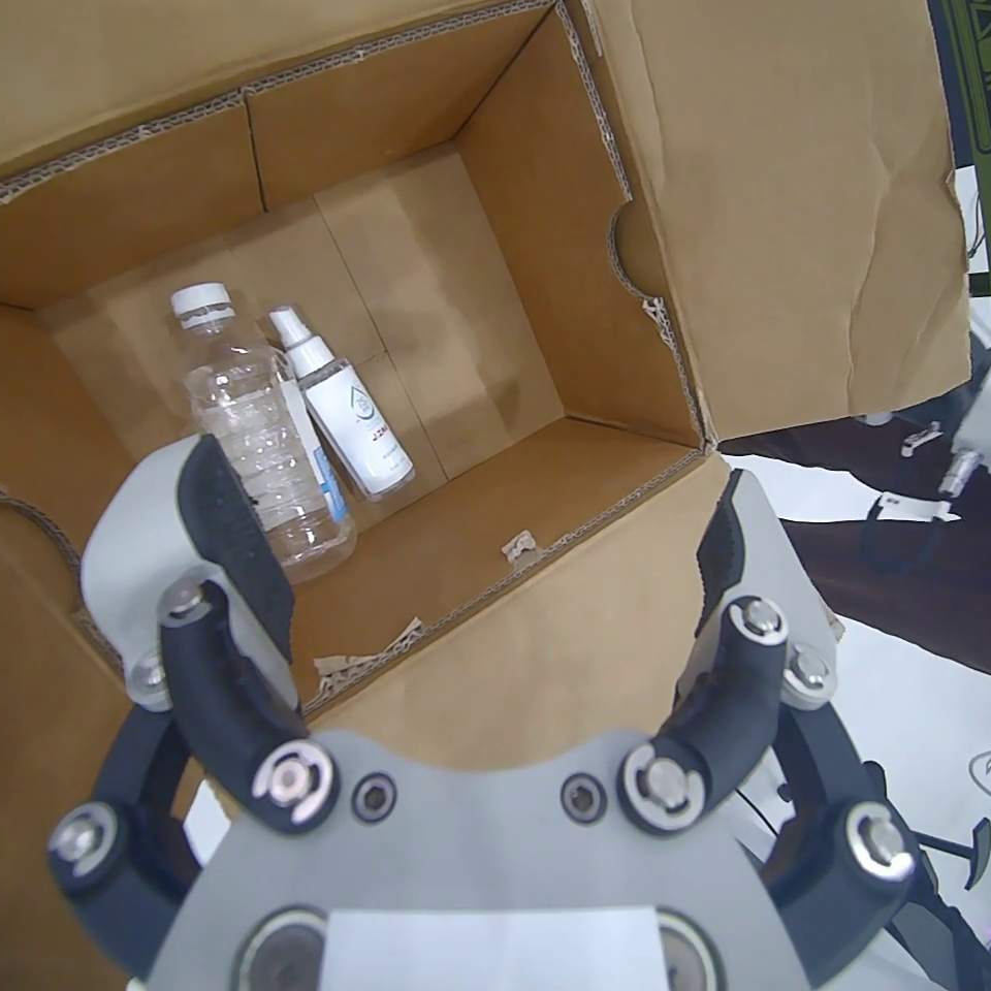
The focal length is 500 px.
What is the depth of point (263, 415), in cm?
28.5
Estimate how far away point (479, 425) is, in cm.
39.3
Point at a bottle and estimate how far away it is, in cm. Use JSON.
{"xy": [345, 410], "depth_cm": 31.7}
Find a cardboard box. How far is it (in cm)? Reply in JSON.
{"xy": [593, 240], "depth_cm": 27.1}
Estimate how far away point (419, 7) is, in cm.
17.9
